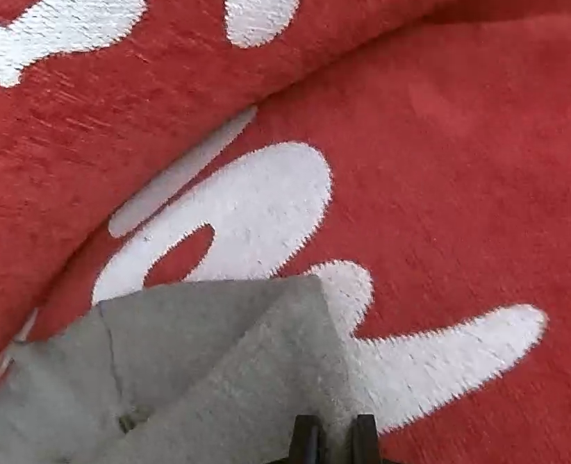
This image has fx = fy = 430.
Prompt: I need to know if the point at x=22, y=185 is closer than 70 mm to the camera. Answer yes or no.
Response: No

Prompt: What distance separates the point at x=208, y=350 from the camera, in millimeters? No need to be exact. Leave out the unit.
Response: 154

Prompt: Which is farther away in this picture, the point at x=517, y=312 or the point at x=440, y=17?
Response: point at x=440, y=17

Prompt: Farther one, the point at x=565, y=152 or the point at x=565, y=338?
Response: point at x=565, y=152

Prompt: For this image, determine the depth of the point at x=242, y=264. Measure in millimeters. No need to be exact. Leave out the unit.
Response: 161

